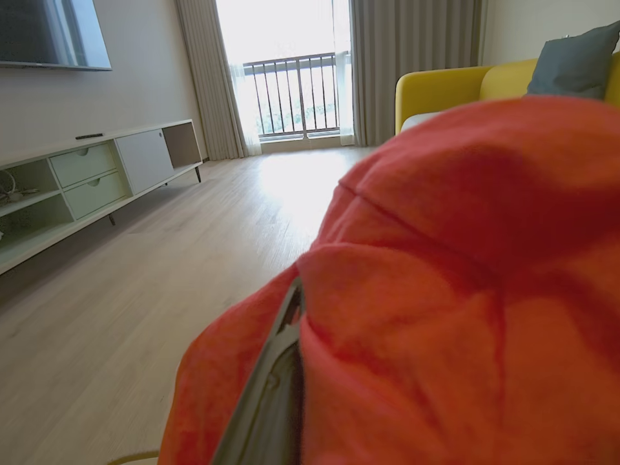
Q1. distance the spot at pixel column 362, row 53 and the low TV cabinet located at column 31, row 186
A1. Approx. 9.8 feet

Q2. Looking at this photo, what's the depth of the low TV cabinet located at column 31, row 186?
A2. Approx. 4.4 feet

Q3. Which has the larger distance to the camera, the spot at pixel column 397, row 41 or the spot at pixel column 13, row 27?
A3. The spot at pixel column 397, row 41

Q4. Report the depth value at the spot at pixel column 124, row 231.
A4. Approx. 5.8 feet

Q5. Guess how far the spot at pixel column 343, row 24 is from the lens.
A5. Approx. 10.5 feet

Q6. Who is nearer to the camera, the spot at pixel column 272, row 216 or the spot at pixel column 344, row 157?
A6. The spot at pixel column 272, row 216

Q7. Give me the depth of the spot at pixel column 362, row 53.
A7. Approx. 10.4 feet

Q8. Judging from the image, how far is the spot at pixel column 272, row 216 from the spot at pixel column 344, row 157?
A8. Approx. 4.7 feet

